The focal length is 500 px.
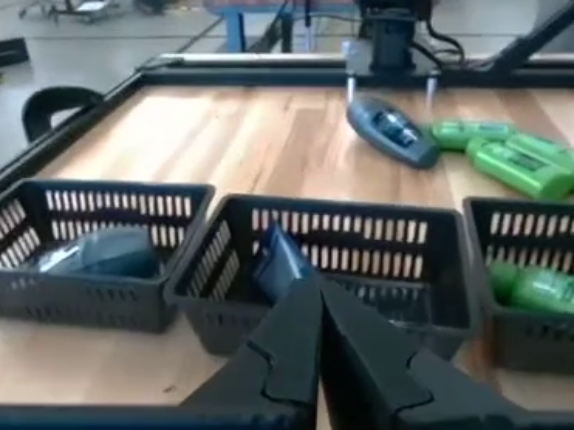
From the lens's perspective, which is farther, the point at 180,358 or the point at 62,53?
the point at 62,53

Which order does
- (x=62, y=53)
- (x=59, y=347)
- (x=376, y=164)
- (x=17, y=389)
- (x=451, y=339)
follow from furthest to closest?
1. (x=62, y=53)
2. (x=376, y=164)
3. (x=59, y=347)
4. (x=17, y=389)
5. (x=451, y=339)

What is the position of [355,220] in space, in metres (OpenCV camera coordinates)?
(0.045, 0.004, 0.336)

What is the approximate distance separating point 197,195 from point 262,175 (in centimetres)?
14.4

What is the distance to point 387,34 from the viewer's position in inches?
27.17

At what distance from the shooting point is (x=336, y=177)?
0.492 meters

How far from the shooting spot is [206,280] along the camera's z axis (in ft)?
1.005

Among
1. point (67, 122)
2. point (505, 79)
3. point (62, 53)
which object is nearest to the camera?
point (67, 122)

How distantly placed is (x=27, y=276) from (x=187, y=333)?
0.331ft

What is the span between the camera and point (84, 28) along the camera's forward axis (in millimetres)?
5641

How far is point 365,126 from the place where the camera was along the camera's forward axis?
20.92 inches

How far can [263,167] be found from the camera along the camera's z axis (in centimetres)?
51.5

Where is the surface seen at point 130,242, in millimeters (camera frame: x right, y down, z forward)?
(-104, 18, 329)

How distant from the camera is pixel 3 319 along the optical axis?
1.069 ft

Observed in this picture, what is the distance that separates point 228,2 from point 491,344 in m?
1.802

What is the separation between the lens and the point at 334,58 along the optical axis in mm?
813

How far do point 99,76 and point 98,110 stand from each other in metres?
4.083

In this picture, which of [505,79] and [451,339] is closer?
[451,339]

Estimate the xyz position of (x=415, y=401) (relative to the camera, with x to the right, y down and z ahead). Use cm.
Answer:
(1.5, 2.2, 5.9)

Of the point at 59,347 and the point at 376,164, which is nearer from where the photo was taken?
the point at 59,347

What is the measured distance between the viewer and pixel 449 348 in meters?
0.240

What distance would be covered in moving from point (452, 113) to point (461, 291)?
40.9cm

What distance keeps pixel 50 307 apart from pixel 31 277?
26 millimetres
